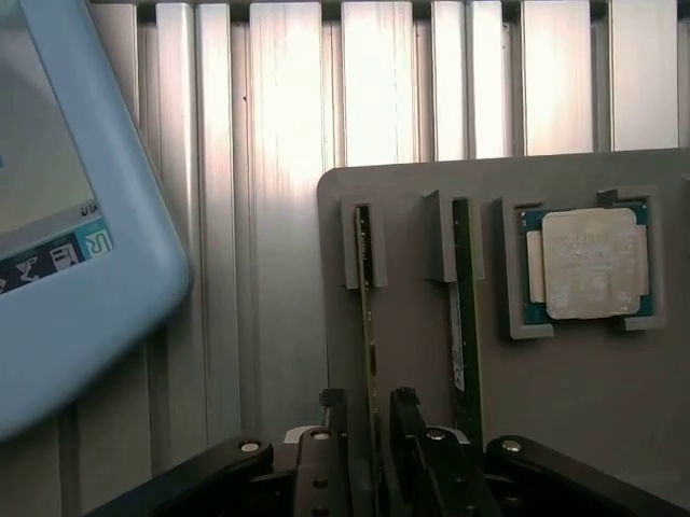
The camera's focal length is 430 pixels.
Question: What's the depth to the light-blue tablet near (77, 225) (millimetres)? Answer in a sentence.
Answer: Measured from the camera, the light-blue tablet near (77, 225) is 147 millimetres away.

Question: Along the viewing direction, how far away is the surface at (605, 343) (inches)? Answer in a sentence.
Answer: The z-distance from the camera to the surface at (605, 343) is 7.1 inches.

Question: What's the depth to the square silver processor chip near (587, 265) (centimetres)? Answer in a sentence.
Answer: The distance between the lens and the square silver processor chip near (587, 265) is 16.7 centimetres.

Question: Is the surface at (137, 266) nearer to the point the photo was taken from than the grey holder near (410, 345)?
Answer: Yes.

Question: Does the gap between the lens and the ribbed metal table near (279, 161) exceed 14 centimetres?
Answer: Yes.

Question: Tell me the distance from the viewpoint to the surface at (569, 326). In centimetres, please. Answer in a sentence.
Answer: The surface at (569, 326) is at a depth of 18.1 centimetres.

